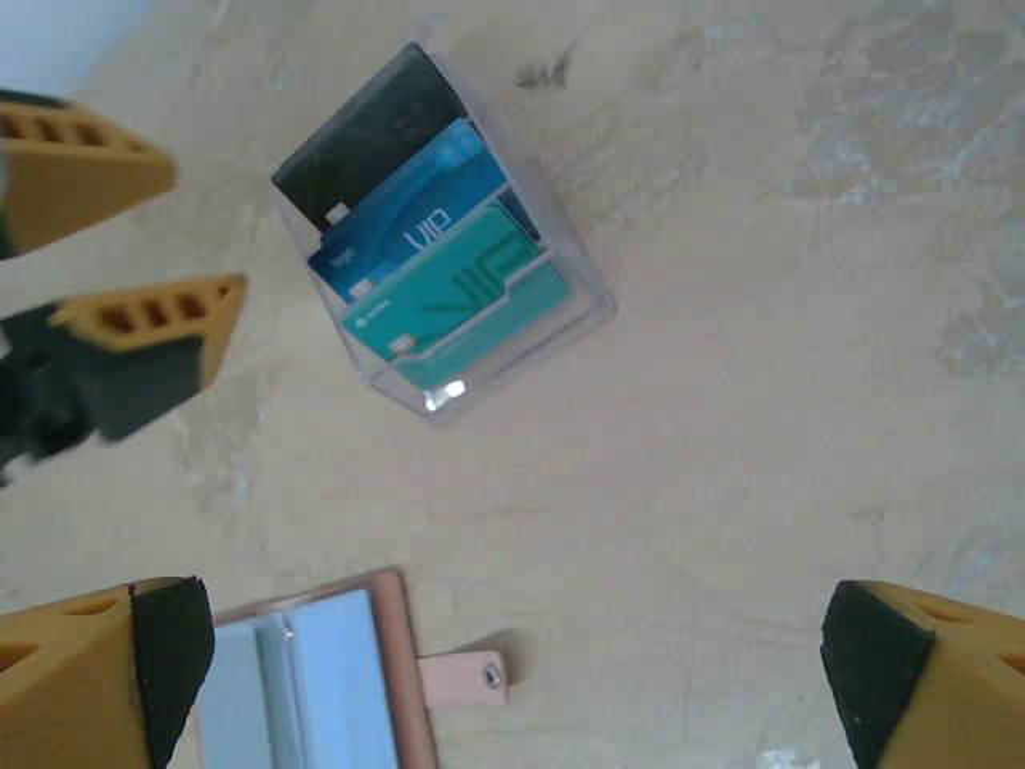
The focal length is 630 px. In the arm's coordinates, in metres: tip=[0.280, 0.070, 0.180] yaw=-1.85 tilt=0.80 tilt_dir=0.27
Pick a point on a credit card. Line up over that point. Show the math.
Credit card: at (422, 201)
Going straight down, the gripper lands at: (728, 544)
Offset right in the picture ≈ -0.105 m
Offset up in the picture ≈ 0.141 m
Picture right, in the arm's axes = (cos(yaw), sin(yaw)) = (cos(-1.85), sin(-1.85)) = (-0.276, -0.961)
Picture up, in the arm's axes = (-sin(yaw), cos(yaw)) = (0.961, -0.276)
Move = offset right * picture right + offset up * picture up = -0.105 * (-0.276, -0.961) + 0.141 * (0.961, -0.276) = (0.164, 0.062) m
Goal = tip + move = (0.280, 0.070) + (0.164, 0.062) = (0.444, 0.132) m
Distance to move = sqrt(0.164^2 + 0.062^2) = 0.175 m
Lined up to begin with (within 0.02 m)? 0.175 >= 0.02, so no
